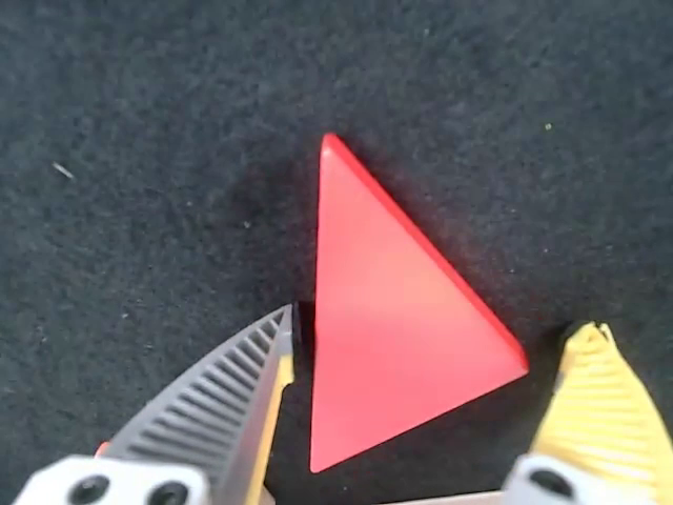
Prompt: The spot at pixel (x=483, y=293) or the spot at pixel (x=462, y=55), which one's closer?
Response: spot at pixel (x=462, y=55)

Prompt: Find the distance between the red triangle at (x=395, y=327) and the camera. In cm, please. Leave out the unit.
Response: 11.1

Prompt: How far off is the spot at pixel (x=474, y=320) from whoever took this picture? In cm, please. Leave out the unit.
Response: 10.6

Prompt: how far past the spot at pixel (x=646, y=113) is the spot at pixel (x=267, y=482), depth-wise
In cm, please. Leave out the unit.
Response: 6.7

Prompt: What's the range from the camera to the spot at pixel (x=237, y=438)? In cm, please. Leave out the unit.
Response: 8.4

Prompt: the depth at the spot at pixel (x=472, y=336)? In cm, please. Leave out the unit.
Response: 10.9

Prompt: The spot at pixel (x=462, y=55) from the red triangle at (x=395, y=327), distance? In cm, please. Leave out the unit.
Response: 6.0

